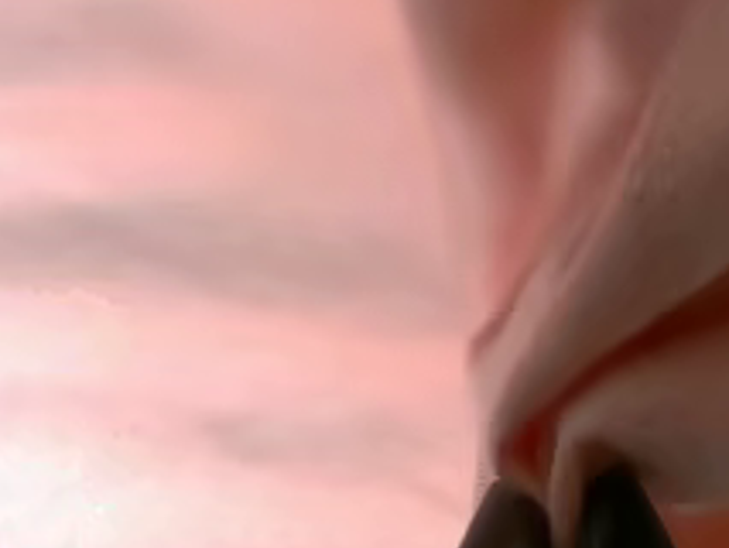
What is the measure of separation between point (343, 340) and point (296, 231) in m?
0.02

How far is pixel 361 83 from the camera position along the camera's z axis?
0.436ft

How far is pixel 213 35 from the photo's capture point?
139mm

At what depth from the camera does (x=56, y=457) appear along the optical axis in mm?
189

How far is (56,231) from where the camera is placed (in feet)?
0.55

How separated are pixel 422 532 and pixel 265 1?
77 millimetres

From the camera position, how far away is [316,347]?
15.5cm

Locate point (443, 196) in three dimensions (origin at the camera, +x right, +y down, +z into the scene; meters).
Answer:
(0.010, -0.009, 0.134)

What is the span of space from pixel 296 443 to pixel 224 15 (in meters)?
0.06

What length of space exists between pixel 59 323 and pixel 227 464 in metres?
0.03

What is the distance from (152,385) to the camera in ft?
0.56

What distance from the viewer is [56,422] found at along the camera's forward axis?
7.30 inches

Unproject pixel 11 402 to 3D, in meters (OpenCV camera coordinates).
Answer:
(-0.054, 0.019, 0.188)

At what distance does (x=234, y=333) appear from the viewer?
0.528ft

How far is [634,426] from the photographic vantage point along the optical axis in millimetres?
98

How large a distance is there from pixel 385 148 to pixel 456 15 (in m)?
0.02

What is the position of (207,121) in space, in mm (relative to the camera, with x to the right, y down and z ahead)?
(-20, -20, 146)
